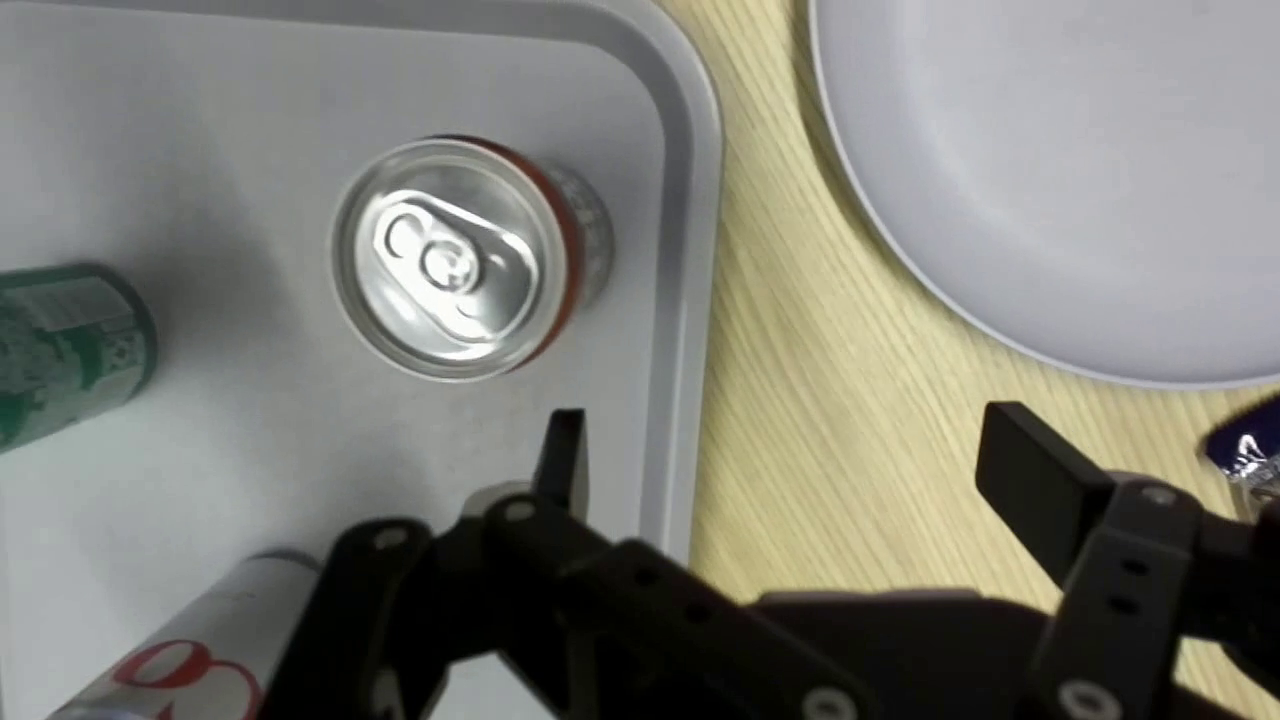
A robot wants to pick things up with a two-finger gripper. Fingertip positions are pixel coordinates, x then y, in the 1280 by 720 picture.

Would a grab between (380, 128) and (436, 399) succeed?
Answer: Yes

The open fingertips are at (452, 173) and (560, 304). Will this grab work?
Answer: No

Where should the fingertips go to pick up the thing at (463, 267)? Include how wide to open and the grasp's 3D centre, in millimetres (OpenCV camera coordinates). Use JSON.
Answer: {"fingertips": [[440, 108], [520, 397]], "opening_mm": 76, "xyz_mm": [-43, -24, 189]}

